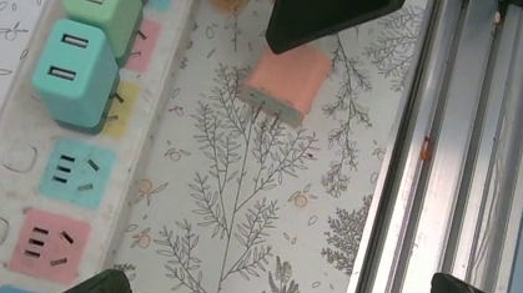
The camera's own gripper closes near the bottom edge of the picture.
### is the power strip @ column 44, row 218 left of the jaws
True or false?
True.

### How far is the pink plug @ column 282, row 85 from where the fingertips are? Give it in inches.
7.0

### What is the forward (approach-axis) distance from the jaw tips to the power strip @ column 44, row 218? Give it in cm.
8.3

